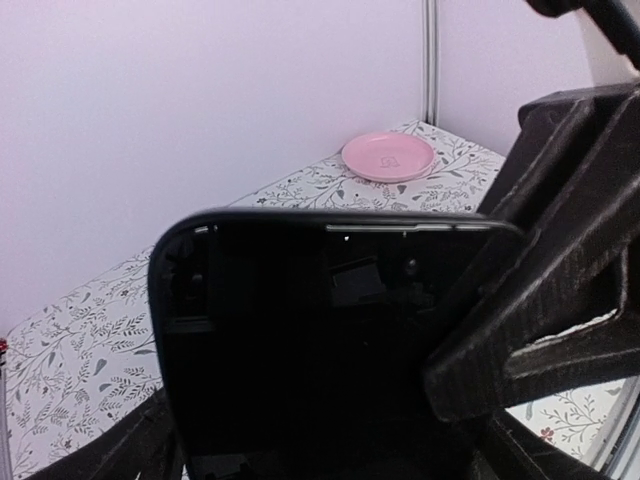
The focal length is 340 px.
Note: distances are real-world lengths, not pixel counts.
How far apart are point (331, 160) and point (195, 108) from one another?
0.33 metres

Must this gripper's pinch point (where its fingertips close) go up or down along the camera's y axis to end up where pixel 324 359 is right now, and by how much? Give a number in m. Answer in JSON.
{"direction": "up", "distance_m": 0.030}

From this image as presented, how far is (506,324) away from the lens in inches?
1.95

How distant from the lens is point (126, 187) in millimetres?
525

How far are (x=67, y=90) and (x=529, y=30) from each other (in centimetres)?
84.3

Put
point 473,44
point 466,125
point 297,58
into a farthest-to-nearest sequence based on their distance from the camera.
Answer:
point 466,125 > point 473,44 > point 297,58

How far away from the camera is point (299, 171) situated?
2.392 ft

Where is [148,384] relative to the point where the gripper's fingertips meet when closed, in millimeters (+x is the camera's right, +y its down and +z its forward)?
(-226, 149, 297)

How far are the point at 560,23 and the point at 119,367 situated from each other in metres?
0.96

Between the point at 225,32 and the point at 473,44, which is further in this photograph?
the point at 473,44

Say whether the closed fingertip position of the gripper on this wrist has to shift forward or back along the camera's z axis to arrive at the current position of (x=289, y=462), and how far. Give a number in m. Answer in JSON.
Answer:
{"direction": "back", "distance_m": 0.024}

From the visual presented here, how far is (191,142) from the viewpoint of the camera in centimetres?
56.0

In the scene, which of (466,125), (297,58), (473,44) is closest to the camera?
(297,58)

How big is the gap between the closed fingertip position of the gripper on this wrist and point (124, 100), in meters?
0.54

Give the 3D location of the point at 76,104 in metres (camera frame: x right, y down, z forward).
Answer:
(-0.368, -0.200, 0.407)

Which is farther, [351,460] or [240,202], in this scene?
[240,202]

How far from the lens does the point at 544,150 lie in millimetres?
67

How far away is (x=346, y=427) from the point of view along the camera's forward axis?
6.5cm

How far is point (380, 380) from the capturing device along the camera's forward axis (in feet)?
0.20

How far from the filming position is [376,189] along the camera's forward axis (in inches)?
25.40

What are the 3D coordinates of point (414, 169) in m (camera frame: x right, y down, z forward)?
(0.199, -0.134, 0.670)

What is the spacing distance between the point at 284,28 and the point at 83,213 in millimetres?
486

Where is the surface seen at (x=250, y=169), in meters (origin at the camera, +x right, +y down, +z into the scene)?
(-0.132, -0.130, 0.660)

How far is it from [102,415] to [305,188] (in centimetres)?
53.8

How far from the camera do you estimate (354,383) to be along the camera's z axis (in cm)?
6.1

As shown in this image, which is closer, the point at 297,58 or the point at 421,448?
the point at 421,448

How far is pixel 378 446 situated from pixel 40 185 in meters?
0.60
